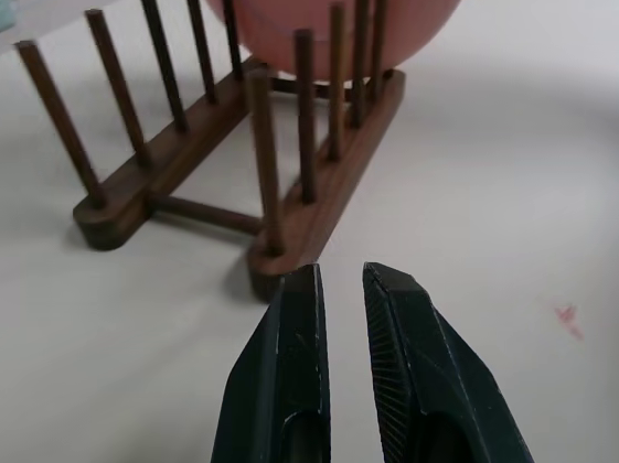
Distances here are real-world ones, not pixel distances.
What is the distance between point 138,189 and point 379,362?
18.2cm

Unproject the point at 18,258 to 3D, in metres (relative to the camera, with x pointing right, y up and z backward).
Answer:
(-0.143, -0.013, -0.210)

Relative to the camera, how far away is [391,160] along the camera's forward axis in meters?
0.269

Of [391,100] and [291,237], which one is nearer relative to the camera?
[291,237]

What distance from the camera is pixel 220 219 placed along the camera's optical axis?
8.44 inches

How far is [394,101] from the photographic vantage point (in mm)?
299

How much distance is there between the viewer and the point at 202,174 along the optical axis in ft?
0.848

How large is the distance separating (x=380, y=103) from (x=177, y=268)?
16.9 cm

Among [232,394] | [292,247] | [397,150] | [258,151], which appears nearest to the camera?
[232,394]

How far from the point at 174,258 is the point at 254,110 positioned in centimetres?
9.6

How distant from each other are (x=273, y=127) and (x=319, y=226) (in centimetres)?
6.3

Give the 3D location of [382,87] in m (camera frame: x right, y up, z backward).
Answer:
(0.049, 0.098, -0.300)

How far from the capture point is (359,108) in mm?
255

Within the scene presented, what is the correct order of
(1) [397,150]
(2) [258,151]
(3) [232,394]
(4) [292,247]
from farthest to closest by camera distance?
(1) [397,150] → (4) [292,247] → (2) [258,151] → (3) [232,394]

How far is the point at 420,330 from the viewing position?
0.071 m

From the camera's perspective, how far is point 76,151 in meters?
0.194

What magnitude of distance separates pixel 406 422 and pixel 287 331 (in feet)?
0.073

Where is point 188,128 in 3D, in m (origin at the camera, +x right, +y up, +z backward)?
(-0.074, 0.063, -0.267)

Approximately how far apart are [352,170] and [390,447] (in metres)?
0.179

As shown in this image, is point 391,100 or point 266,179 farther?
point 391,100

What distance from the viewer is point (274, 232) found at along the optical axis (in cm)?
17.7

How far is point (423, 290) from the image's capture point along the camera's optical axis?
80mm
